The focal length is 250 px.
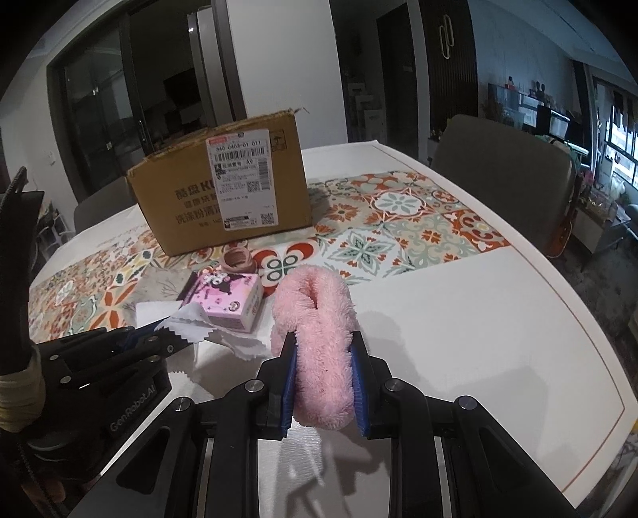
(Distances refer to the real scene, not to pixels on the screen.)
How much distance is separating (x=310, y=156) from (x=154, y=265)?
476 millimetres

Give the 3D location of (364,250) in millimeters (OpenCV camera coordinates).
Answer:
(47, -27, 273)

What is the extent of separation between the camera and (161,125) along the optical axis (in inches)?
102.61

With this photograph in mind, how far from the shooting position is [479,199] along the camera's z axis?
39.2cm

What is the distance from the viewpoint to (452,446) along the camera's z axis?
0.179ft

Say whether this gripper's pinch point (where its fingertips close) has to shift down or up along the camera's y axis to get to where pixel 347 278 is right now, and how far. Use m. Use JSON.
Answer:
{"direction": "up", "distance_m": 0.032}

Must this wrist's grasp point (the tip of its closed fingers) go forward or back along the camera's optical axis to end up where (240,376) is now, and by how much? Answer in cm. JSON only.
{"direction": "forward", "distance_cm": 4.8}

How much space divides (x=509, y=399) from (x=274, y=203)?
31.6 centimetres

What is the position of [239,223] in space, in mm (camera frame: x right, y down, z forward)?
(-108, -67, 302)

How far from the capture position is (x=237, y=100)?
3.634 feet

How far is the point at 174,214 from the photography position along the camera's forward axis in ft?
0.903

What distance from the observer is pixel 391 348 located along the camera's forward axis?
0.593ft

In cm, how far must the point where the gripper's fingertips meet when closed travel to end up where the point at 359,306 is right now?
9.4

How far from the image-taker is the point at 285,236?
0.316 meters

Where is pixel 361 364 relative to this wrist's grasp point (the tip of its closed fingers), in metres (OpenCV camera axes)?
(0.014, -0.003, -0.042)

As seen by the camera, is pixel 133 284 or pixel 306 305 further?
pixel 133 284

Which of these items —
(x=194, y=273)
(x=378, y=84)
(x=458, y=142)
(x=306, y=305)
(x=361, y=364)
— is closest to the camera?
(x=361, y=364)

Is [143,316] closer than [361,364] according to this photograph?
No

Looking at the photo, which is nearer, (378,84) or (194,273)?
(194,273)

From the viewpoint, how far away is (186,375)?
0.584 ft

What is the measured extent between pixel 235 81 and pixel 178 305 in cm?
144.1

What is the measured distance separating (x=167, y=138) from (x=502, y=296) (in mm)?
4118

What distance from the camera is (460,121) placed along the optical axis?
1.376 ft

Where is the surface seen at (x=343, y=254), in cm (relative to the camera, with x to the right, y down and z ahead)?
(2.3, -2.3, 27.4)

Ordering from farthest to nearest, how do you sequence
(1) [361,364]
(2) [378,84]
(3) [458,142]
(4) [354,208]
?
(2) [378,84], (3) [458,142], (4) [354,208], (1) [361,364]

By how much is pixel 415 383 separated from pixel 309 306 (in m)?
0.104

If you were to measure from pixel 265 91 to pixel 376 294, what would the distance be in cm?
143.5
